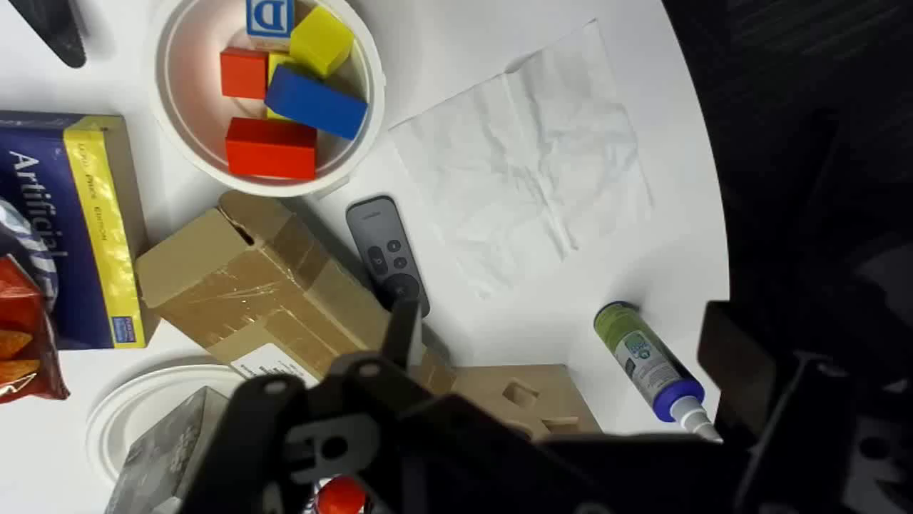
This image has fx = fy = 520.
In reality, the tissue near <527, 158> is 21.2 centimeters wide.
